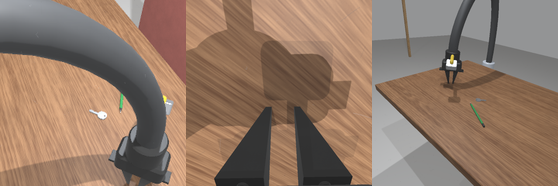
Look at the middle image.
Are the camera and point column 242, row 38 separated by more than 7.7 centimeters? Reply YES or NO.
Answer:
YES
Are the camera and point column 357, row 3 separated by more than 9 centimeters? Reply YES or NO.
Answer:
YES
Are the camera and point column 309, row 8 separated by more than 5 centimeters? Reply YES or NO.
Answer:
YES
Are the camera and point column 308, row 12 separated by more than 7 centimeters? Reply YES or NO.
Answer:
YES
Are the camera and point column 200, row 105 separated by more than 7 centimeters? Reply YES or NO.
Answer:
YES
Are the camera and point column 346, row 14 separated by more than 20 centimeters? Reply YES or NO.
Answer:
NO
